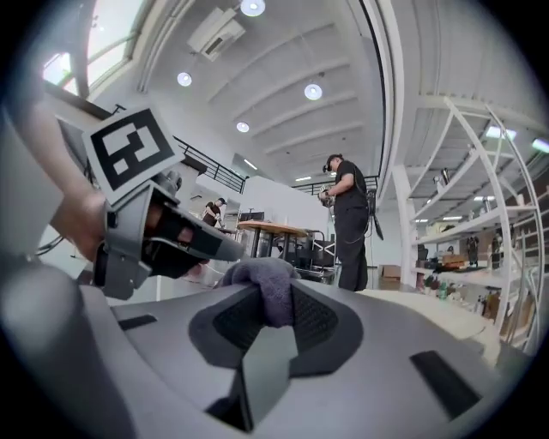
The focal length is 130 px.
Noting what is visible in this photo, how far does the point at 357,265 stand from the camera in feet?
3.417

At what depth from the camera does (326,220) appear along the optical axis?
11.992 ft

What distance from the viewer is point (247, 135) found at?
637.5 cm

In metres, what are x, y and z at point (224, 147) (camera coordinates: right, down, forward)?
(-2.506, -3.286, 5.628)

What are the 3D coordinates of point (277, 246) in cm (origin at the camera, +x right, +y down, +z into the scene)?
(3.0, 56.9, 231.4)

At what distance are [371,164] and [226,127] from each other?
778.5cm

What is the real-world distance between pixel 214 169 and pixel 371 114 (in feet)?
22.576

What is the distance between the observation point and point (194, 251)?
111mm

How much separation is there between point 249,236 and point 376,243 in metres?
5.142

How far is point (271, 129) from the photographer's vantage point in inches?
221.06

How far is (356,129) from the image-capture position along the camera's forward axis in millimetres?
4636

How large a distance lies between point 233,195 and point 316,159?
506.0cm

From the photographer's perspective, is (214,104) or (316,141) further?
(316,141)

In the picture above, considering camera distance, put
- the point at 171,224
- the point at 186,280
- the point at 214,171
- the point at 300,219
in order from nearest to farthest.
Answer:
the point at 171,224 → the point at 186,280 → the point at 300,219 → the point at 214,171

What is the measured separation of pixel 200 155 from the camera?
4.673 metres

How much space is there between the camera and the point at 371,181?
182.60 inches

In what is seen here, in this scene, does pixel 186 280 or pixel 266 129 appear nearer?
pixel 186 280

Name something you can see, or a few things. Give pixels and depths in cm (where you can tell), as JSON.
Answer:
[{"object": "bin", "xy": [390, 272], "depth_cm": 187.6}, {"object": "cloth", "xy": [268, 281]}]
